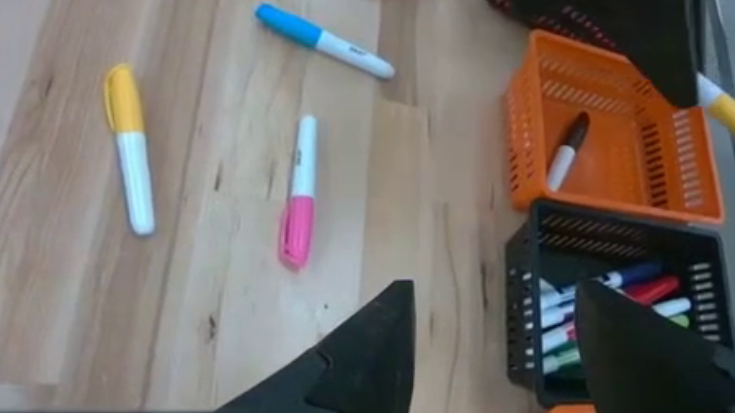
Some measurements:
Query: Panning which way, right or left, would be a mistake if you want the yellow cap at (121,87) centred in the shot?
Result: right
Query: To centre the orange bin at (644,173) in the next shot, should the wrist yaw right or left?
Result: right
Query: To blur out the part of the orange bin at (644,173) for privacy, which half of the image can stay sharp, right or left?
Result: left
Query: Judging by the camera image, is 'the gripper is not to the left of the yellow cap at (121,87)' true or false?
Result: true
